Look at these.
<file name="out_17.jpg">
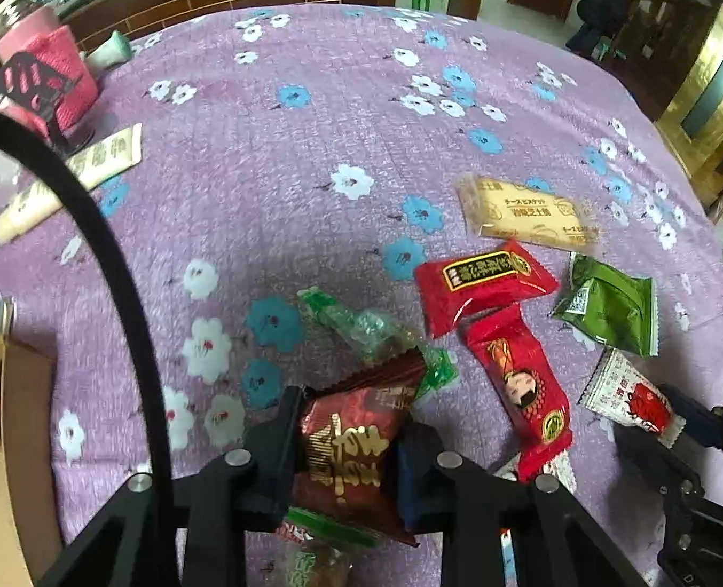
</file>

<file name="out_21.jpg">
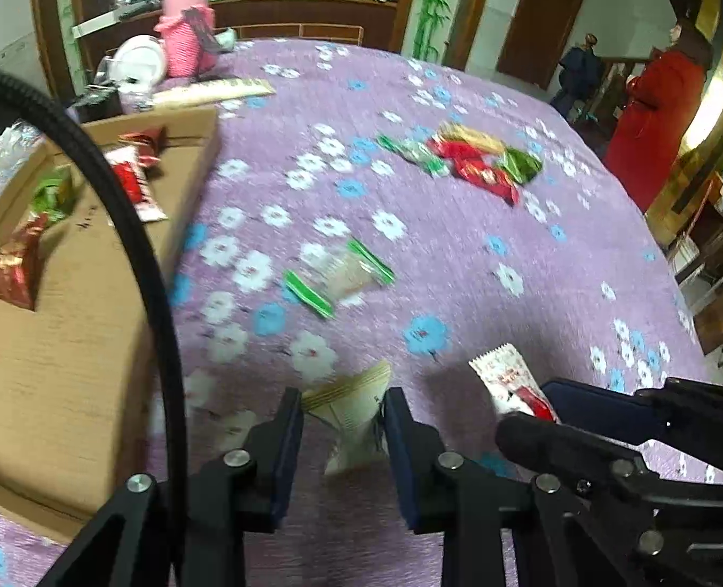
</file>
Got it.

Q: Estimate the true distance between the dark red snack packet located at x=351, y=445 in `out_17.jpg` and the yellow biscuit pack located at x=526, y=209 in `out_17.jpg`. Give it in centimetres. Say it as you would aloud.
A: fifteen centimetres
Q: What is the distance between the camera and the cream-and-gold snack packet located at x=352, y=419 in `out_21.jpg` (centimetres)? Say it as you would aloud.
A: twelve centimetres
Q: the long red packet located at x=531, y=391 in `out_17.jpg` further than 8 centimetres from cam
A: yep
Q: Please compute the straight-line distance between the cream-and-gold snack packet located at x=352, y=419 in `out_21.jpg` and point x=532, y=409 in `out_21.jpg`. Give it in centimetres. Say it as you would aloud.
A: seven centimetres
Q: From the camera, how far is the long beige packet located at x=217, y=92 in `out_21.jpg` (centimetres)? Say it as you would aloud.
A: thirty centimetres
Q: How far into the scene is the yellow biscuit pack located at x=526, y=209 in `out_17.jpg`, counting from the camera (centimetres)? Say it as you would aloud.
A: sixteen centimetres
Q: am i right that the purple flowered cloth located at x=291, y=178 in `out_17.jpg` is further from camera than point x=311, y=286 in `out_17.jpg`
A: yep
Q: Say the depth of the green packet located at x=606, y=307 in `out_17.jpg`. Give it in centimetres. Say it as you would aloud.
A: thirteen centimetres
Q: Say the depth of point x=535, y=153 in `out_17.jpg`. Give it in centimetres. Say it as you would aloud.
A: nineteen centimetres
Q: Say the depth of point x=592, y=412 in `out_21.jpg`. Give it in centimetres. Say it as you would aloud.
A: ten centimetres
